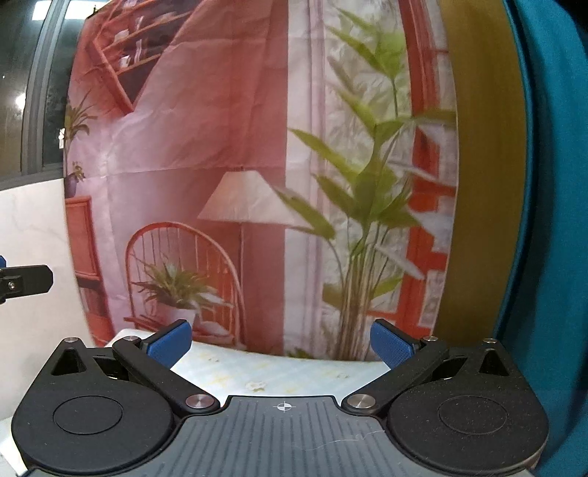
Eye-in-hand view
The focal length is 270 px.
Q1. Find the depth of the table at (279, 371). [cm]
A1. About 59.7cm from the camera.

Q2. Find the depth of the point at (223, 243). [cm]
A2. About 67.0cm from the camera.

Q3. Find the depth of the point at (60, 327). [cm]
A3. About 92.6cm from the camera.

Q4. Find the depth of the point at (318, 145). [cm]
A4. About 55.1cm from the camera.

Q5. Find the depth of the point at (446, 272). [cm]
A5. About 56.1cm from the camera.

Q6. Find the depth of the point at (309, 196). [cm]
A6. About 58.9cm from the camera.

